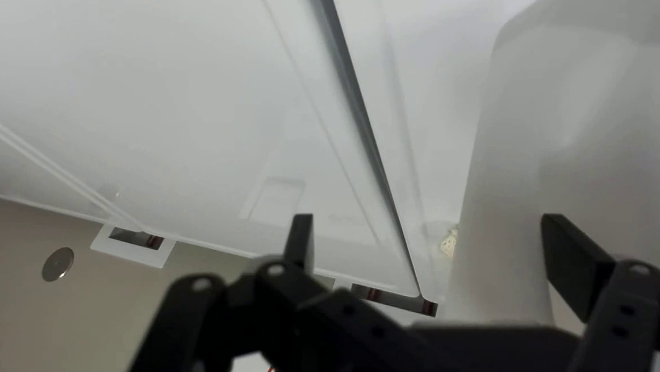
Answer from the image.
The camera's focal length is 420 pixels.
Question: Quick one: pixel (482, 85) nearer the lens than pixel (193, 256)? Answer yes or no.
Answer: Yes

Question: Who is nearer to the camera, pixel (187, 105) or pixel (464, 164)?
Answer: Pixel (464, 164)

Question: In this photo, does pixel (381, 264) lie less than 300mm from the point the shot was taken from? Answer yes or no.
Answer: No

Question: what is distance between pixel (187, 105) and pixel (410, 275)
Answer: 421mm

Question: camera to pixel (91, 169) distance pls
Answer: 751mm

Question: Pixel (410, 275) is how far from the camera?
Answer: 661mm

